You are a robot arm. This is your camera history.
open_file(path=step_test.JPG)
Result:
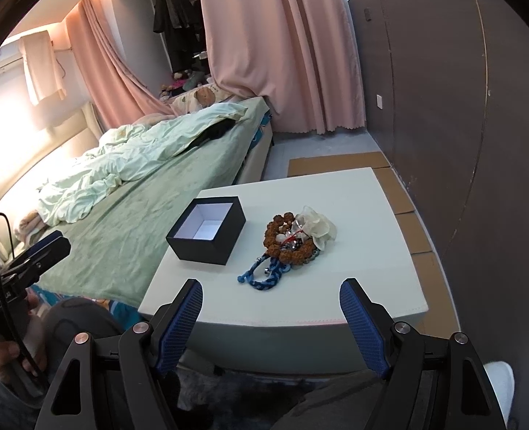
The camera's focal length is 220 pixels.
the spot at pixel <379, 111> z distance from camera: 129.3cm
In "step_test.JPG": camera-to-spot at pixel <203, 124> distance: 96.9cm
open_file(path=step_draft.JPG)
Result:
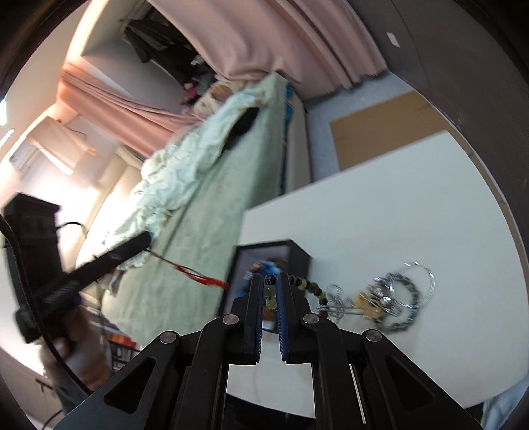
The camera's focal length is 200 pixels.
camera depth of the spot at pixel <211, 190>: 67.2cm
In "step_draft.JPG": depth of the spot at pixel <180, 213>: 77.4cm
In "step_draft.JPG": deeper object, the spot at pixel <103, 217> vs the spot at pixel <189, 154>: the spot at pixel <103, 217>
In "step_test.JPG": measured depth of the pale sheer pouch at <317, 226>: 33.5cm
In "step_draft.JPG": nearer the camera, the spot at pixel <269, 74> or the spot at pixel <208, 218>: the spot at pixel <208, 218>
